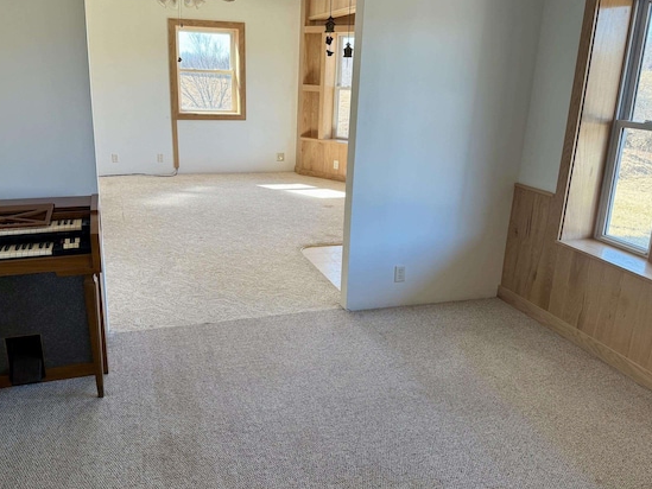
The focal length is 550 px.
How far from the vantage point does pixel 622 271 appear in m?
2.82

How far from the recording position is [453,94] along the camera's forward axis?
325 cm

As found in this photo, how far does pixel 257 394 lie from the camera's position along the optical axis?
2.52 m

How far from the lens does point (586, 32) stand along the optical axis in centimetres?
292

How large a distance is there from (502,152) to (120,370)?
2556mm

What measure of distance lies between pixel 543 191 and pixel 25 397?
2.97 m

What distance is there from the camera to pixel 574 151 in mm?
3067

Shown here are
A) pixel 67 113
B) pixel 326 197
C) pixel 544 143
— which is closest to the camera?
pixel 67 113

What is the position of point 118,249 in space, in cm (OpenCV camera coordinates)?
(-170, 4, 442)

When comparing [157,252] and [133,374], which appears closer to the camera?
[133,374]

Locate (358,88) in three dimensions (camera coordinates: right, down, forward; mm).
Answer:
(180, -878, 3057)

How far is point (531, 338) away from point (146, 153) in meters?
5.82

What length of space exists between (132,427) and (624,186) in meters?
2.78

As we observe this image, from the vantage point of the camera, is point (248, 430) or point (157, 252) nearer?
point (248, 430)

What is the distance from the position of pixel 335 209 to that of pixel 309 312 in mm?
2706

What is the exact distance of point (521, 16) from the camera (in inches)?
127

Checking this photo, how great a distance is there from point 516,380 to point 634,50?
1.83 metres

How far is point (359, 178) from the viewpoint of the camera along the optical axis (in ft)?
10.5

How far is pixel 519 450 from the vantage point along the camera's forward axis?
2213mm

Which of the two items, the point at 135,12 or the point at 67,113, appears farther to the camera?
the point at 135,12

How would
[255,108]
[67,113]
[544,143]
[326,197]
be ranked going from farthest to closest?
[255,108] → [326,197] → [544,143] → [67,113]

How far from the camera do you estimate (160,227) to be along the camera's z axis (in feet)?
16.6

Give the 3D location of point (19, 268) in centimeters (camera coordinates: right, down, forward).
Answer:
(-122, 10, 214)
